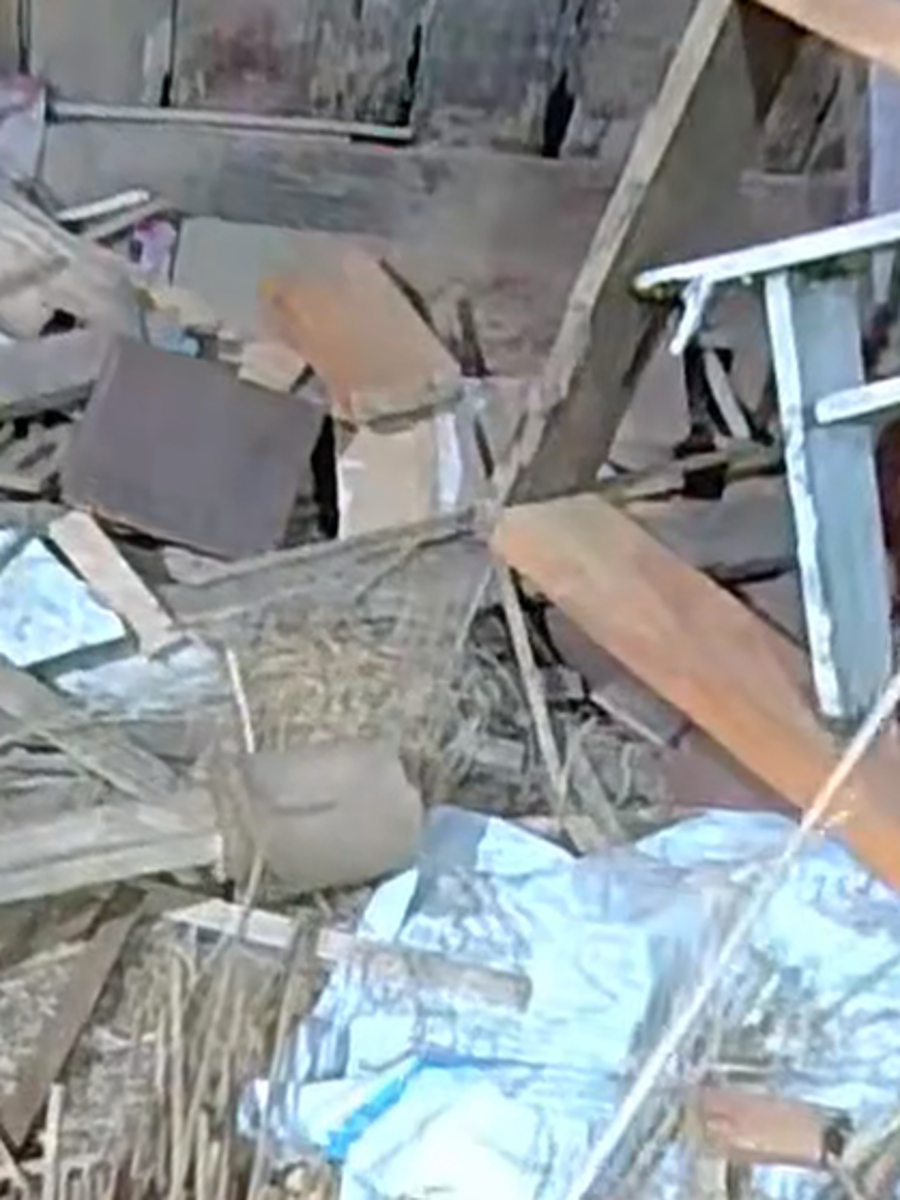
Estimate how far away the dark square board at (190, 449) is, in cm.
121.1
